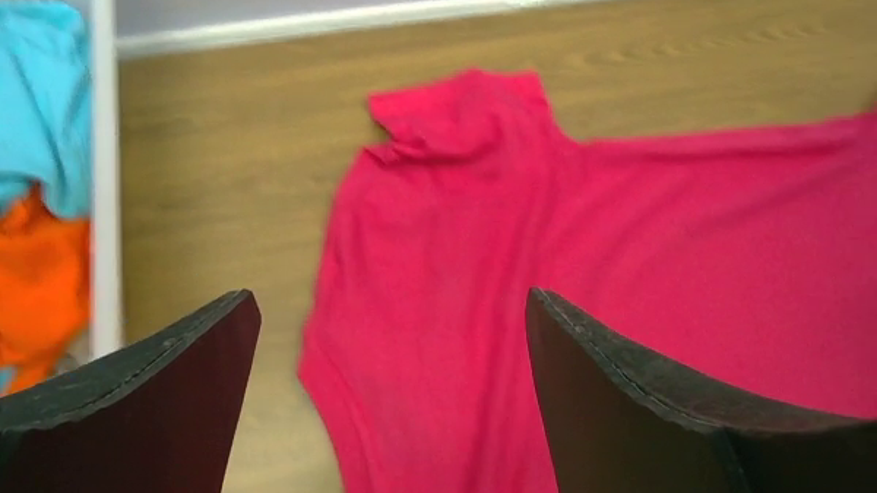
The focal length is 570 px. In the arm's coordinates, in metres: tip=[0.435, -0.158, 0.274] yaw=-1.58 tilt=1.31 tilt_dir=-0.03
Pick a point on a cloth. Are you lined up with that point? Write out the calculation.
Cloth: at (719, 247)
Spot straight below the gripper: (377, 417)
Offset right in the picture ≈ 0.268 m
Offset up in the picture ≈ 0.126 m
Picture right, in the arm's axes = (cos(yaw), sin(yaw)) = (cos(-1.58), sin(-1.58)) = (-0.009, -1.000)
Picture up, in the arm's axes = (-sin(yaw), cos(yaw)) = (1.000, -0.009)
Move = offset right * picture right + offset up * picture up = 0.268 * (-0.009, -1.000) + 0.126 * (1.000, -0.009) = (0.124, -0.269) m
New position = tip + move = (0.435, -0.158) + (0.124, -0.269) = (0.559, -0.427) m
Length of the move = sqrt(0.124^2 + (-0.269)^2) = 0.296 m
Lined up (within 0.02 m)? 0.296 >= 0.02, so no
